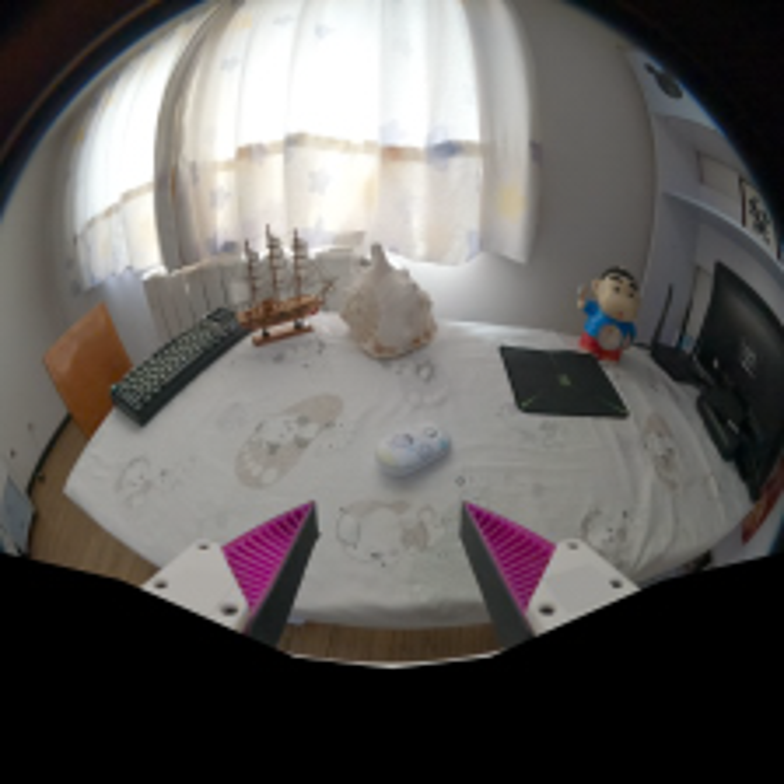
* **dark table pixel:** Not in this picture
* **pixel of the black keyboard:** (180, 362)
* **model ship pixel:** (278, 278)
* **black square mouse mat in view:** Y
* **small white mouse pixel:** (418, 449)
